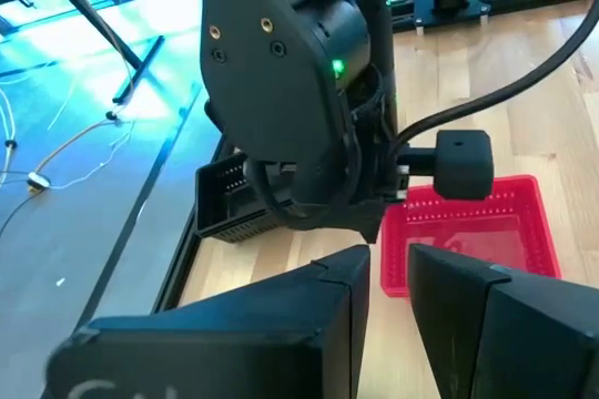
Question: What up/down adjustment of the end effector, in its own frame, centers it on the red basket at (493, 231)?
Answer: Move 0.105 meters down.

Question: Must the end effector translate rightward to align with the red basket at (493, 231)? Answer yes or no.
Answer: yes

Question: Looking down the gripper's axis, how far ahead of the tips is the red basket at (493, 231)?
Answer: 0.257 meters ahead.

